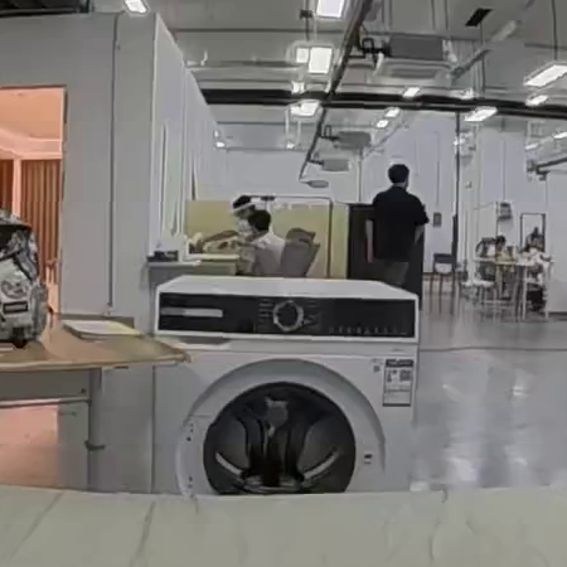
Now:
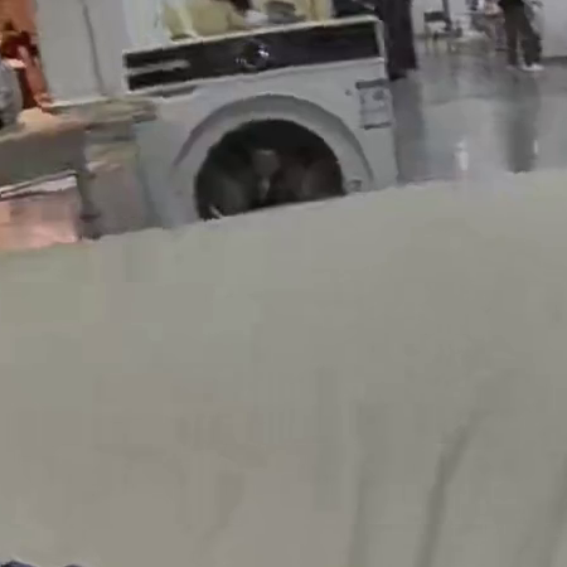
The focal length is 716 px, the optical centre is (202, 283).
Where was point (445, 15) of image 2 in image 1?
[453, 258]
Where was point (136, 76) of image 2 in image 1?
[167, 316]
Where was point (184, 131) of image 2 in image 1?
[206, 381]
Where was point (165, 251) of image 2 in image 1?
[183, 532]
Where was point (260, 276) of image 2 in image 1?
out of view
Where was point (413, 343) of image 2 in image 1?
out of view
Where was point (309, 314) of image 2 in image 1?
out of view
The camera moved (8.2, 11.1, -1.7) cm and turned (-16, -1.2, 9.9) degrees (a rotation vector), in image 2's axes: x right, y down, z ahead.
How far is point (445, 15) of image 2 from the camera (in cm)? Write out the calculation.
Match in image 1: (453, 258)
Lens distortion: too large to triangulate
Depth by eye ≈ 718.1 cm
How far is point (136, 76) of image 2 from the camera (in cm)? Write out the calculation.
Match in image 1: (167, 316)
Lens distortion: too large to triangulate
Depth by eye ≈ 157.9 cm
